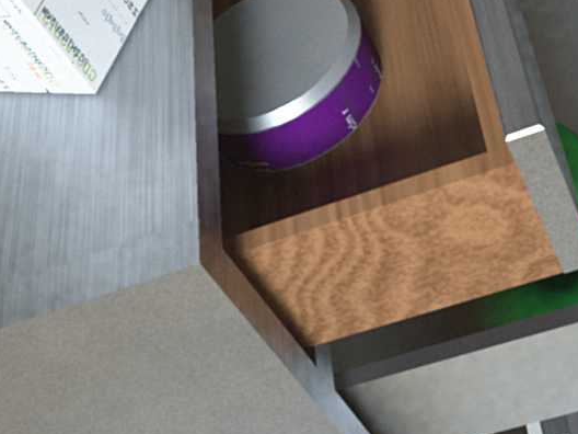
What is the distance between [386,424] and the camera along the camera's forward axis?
50.5cm

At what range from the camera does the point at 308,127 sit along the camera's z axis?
0.49 m

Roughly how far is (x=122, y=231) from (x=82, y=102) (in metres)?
0.07

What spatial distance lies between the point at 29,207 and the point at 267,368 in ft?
0.33

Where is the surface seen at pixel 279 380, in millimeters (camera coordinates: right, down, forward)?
(-3, 58, 419)

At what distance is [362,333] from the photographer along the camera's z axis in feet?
1.87

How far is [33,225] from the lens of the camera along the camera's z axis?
0.41 meters

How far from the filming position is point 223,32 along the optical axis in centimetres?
52.7

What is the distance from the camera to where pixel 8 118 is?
450 millimetres

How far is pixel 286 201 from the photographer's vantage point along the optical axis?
1.645 feet

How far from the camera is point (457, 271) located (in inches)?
16.75

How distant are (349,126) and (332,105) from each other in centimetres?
1.6

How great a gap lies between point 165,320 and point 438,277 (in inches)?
4.05

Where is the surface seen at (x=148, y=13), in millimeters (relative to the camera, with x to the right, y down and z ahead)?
(-54, -78, 452)

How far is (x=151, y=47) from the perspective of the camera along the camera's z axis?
439 mm

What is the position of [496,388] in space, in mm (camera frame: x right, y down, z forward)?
(84, 70, 488)
